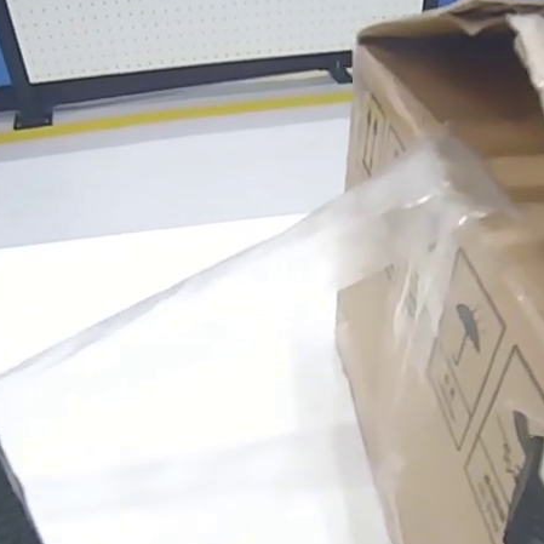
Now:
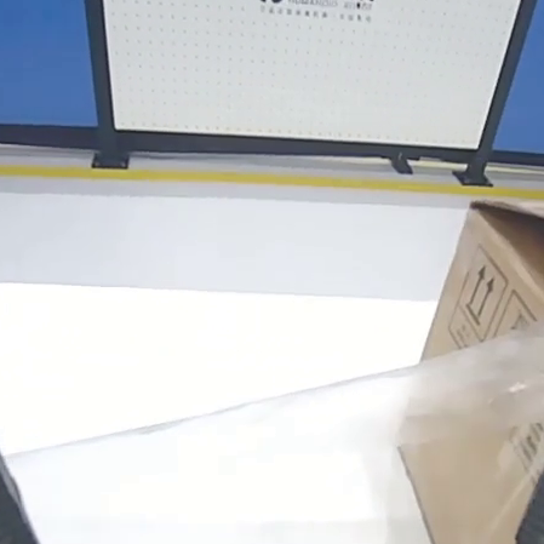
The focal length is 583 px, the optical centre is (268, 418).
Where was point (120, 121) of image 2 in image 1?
[34, 74]
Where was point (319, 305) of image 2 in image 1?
[246, 230]
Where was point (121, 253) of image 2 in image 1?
[61, 217]
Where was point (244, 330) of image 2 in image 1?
[165, 271]
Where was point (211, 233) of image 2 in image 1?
[151, 179]
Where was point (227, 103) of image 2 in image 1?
[144, 36]
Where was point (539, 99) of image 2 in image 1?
out of view
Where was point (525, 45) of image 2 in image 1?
out of view
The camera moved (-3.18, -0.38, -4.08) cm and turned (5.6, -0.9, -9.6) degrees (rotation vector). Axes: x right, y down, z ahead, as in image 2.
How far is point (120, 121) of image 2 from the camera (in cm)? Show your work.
Match in image 1: (34, 74)
Lens distortion: too large to triangulate
Estimated depth: about 213.1 cm
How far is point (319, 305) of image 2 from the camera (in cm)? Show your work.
Match in image 1: (246, 230)
Lens distortion: small
Without the rotation = (246, 230) rotated by (-5.6, 0.9, 9.6) degrees = (282, 291)
Disparity in x = 282 - 319 = -37 px
Pixels from centre = 282 - 268 = 14 px
Depth = (focal length * move right - pixels from centre * move ahead) / disparity = (583 * (-3.18) - 14 * (-4.08)) / (-37) = (-1853.94 - (-57.12)) / (-37) = -1796.82 / (-37) = 48.6 cm
